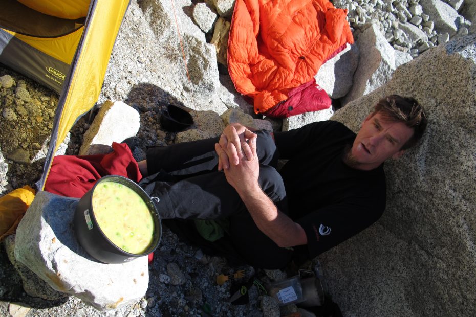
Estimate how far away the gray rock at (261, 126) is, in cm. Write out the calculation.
Endpoints: (253, 124), (272, 126)
Actual size ~ 23.2 cm
Size in pixels = sqrt((272 - 253)**2 + (126 - 124)**2) = 19 px
Focal length ~ 330 px
Depth = focal length * actual size / size in pixels = 330 * 23.2 / 19 = 402.9 cm
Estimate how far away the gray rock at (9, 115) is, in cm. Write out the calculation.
Endpoints: (1, 114), (16, 114)
Actual size ~ 11.5 cm
Size in pixels = 16 - 1 = 15 px
Depth = focal length * actual size / size in pixels = 330 * 11.5 / 15 = 253.0 cm
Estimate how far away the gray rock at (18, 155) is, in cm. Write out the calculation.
Endpoints: (6, 156), (30, 155)
Actual size ~ 17.1 cm
Size in pixels = sqrt((30 - 6)**2 + (156 - 155)**2) = 24 px
Depth = focal length * actual size / size in pixels = 330 * 17.1 / 24 = 235.1 cm
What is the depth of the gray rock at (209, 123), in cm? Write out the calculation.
Endpoints: (190, 111), (223, 129)
Actual size ~ 40.3 cm
Size in pixels = sqrt((223 - 190)**2 + (129 - 111)**2) = 38 px
Depth = focal length * actual size / size in pixels = 330 * 40.3 / 38 = 350.0 cm
